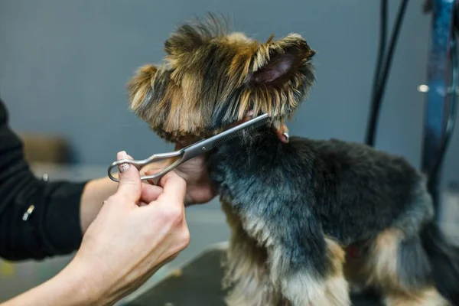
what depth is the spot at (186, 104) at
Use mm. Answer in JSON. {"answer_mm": 664}
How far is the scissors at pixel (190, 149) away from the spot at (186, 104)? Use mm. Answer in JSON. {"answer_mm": 45}
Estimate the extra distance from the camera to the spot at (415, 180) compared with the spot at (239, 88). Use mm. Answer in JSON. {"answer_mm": 131}
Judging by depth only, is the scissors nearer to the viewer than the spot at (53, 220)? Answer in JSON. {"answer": true}
